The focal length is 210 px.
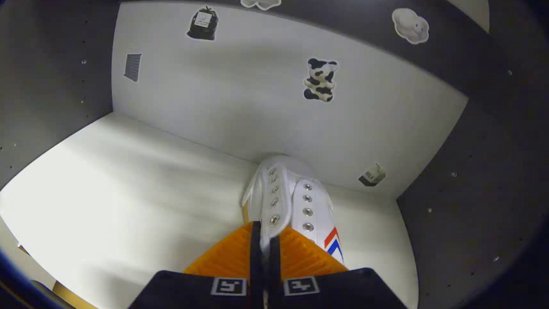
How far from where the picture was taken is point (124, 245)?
12.3 centimetres

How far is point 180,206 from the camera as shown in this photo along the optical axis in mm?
182

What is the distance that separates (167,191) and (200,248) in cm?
7.8

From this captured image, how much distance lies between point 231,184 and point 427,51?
27.6 centimetres

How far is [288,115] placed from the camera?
21.8 cm

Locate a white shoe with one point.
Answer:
(294, 202)

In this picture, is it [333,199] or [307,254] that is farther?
[333,199]

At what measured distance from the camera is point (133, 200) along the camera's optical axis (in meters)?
0.164

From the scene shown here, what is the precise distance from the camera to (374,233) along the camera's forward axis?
21.5cm

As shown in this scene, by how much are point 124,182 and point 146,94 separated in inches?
5.38

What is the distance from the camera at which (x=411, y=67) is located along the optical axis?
158 millimetres

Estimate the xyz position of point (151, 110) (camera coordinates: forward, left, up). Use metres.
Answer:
(0.240, 0.169, 0.064)

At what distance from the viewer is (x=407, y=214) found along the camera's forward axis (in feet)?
0.785

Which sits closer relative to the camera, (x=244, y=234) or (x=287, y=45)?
(x=244, y=234)

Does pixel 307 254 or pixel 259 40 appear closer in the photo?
pixel 307 254

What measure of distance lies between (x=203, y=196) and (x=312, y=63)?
188 millimetres

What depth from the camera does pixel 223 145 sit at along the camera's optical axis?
10.12 inches

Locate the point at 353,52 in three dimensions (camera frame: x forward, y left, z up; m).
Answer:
(0.163, -0.078, 0.108)
